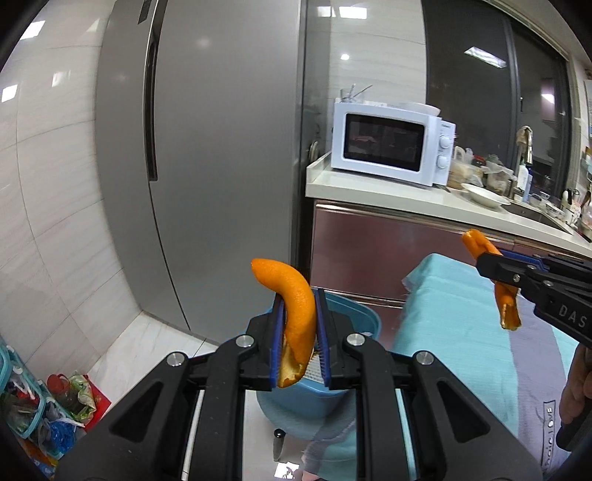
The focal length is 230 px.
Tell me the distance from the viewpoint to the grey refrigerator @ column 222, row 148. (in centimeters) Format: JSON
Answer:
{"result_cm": 55.6}
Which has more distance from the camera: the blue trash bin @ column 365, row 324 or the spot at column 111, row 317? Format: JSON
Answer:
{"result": "spot at column 111, row 317"}
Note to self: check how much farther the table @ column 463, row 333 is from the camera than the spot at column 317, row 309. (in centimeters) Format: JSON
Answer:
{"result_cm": 15.9}
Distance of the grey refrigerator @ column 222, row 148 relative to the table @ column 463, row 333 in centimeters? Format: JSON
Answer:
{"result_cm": 67.1}
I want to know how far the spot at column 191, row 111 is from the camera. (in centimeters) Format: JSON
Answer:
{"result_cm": 52.4}
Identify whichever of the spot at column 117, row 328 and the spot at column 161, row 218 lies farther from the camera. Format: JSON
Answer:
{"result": "spot at column 117, row 328"}
